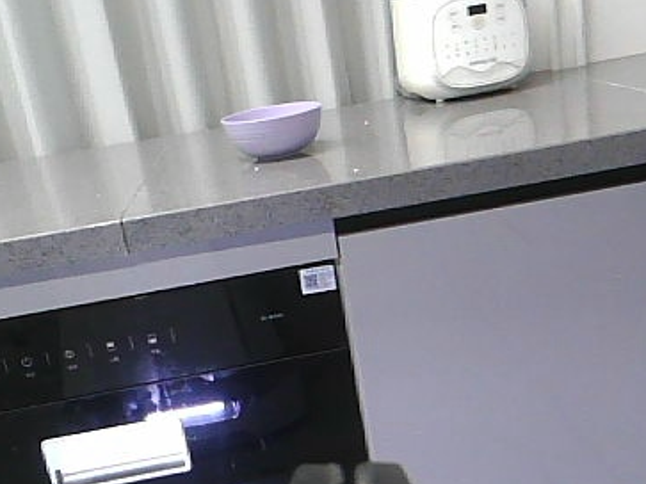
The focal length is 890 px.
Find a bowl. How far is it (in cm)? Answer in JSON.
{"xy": [266, 132], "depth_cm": 112.5}
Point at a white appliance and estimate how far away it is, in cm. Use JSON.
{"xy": [460, 20], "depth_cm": 135.0}
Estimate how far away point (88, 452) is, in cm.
107.1
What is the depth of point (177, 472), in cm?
109.5
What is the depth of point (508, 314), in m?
1.062
